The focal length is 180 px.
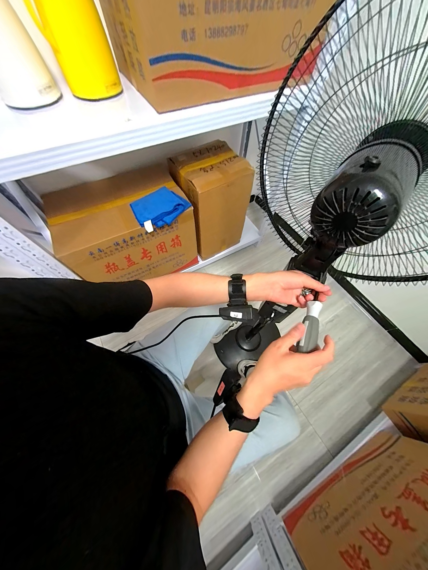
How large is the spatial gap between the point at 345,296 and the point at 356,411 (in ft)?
2.39

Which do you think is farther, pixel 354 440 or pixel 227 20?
pixel 354 440

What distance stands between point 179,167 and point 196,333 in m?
0.76

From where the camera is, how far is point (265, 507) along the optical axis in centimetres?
82.0

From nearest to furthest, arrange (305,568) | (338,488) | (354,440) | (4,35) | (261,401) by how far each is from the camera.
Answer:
1. (261,401)
2. (4,35)
3. (305,568)
4. (338,488)
5. (354,440)

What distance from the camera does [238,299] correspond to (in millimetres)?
379

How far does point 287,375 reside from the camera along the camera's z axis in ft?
0.95

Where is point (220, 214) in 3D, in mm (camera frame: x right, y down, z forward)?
(33, -378, 984)

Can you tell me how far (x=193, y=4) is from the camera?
401 mm

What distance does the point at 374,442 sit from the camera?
0.81 meters

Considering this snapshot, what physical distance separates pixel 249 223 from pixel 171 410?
1.29 metres

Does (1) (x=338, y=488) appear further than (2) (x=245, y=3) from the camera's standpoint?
Yes

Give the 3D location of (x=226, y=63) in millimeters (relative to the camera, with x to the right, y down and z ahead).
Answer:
(36, -626, 516)

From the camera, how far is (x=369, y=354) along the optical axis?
3.834 ft

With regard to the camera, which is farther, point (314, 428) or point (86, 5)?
point (314, 428)

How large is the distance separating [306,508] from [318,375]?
0.55 metres

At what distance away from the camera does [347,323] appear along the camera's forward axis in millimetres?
1264

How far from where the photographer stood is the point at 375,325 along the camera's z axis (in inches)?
50.32

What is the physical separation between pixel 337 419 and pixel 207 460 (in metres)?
1.07

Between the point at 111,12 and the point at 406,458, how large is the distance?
5.641 feet

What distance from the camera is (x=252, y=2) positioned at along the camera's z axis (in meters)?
0.44

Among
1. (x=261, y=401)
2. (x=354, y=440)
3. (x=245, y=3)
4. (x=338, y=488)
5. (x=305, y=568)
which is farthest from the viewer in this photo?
(x=354, y=440)

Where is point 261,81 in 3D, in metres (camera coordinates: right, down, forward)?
(0.154, -0.653, 0.588)
